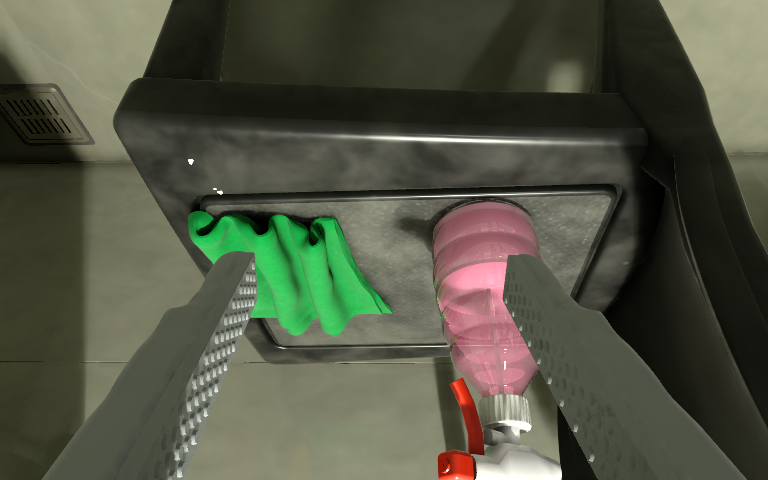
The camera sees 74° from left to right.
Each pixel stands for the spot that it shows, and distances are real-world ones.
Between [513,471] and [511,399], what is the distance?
4.3 centimetres

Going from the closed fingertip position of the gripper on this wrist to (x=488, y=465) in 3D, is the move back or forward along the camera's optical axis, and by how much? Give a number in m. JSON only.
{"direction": "forward", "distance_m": 0.127}

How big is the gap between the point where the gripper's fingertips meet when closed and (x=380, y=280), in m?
0.334

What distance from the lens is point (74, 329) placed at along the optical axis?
0.783 metres

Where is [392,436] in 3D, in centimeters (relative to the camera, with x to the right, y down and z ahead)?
(1.1, 25.8, 67.2)

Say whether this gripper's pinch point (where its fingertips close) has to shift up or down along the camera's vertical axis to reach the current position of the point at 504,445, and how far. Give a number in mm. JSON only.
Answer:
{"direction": "down", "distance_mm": 114}

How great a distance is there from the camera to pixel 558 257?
0.463 meters

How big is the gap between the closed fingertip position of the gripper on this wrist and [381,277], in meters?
0.329

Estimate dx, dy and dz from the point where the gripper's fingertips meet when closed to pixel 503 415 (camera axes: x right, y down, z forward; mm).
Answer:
(76, 99, 155)

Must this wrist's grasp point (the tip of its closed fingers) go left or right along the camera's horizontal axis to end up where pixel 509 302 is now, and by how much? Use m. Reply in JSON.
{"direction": "right", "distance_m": 0.040}

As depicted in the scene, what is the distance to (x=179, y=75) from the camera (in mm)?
388

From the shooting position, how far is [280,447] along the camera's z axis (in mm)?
669

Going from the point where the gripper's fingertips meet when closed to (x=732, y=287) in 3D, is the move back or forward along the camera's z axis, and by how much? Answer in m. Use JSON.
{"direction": "forward", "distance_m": 0.096}

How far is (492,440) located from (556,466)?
56 millimetres

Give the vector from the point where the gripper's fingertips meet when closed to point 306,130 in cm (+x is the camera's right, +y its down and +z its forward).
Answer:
(-5.2, -8.7, 18.2)

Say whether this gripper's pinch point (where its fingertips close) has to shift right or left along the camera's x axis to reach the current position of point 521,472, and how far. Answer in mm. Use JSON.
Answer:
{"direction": "right", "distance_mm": 84}

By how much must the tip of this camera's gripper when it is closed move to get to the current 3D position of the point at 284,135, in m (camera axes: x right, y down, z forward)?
(-0.068, -0.084, 0.184)

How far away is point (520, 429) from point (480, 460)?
5.1 centimetres

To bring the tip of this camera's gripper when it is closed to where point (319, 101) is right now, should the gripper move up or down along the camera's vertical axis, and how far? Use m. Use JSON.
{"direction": "up", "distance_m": 0.110}

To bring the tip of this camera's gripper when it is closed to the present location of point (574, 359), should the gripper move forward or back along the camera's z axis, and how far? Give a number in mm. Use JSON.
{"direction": "back", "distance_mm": 54}
